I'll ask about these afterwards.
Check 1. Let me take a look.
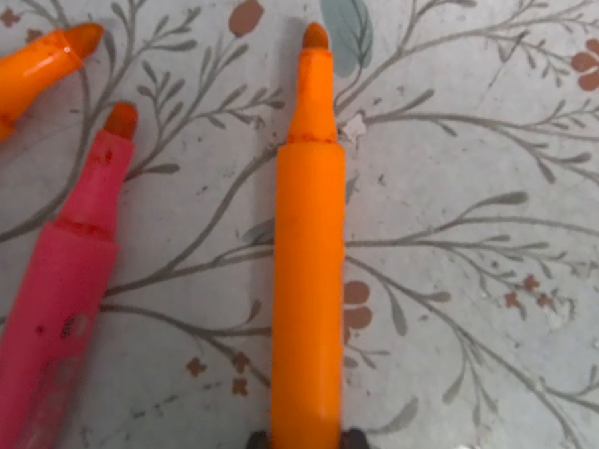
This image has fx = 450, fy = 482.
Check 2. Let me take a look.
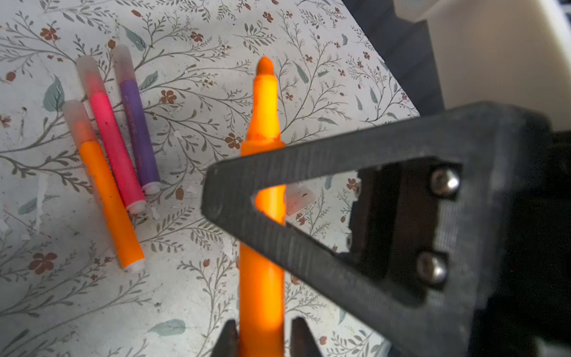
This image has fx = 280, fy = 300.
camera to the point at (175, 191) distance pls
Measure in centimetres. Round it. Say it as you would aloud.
Twenty-four centimetres

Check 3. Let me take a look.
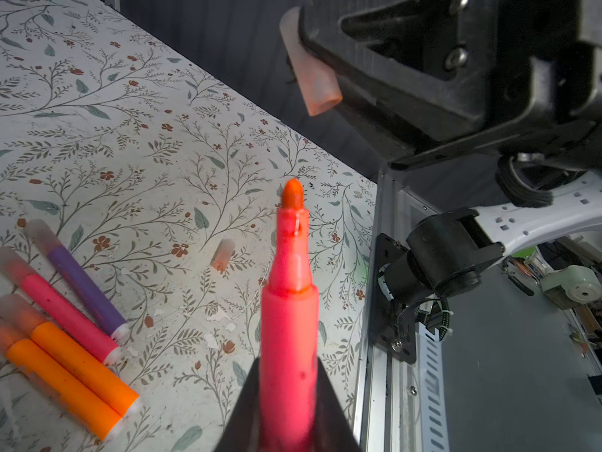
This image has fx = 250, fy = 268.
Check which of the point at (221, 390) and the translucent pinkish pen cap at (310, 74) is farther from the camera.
The point at (221, 390)

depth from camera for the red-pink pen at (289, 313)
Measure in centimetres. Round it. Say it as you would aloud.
Six centimetres

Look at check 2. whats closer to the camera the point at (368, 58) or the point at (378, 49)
The point at (368, 58)

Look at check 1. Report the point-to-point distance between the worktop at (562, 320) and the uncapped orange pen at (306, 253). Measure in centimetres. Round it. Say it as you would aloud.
Seven centimetres

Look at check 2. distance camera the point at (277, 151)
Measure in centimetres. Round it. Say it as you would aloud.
Eight centimetres

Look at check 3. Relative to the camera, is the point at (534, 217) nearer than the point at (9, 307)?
No

